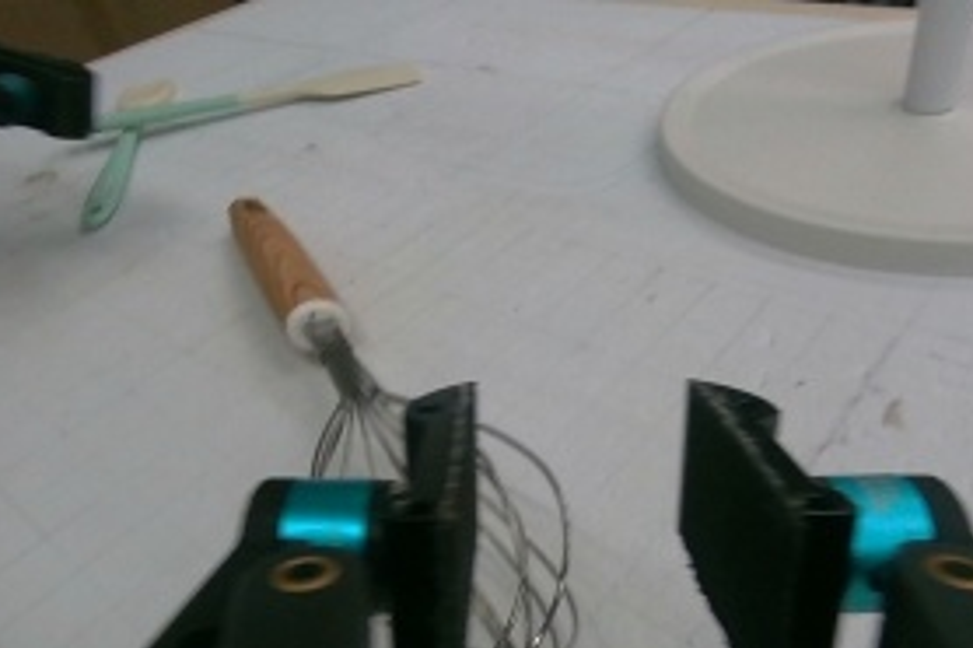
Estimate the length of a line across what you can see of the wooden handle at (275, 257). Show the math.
True size ≈ 2.0 cm
Edges: (252, 273), (299, 242)
Size in the image = sqrt((299 - 252)^2 + (273 - 242)^2) = 56 px
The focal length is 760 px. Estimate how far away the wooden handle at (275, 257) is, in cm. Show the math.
Distance = focal length * true size / size in the image = 760 * 2.0 / 56 = 27.1 cm
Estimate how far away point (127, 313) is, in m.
0.29
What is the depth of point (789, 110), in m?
0.31
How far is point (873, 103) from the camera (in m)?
0.31
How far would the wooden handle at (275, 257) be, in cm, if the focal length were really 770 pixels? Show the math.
Distance = focal length * true size / size in the image = 770 * 2.0 / 56 = 27.5 cm
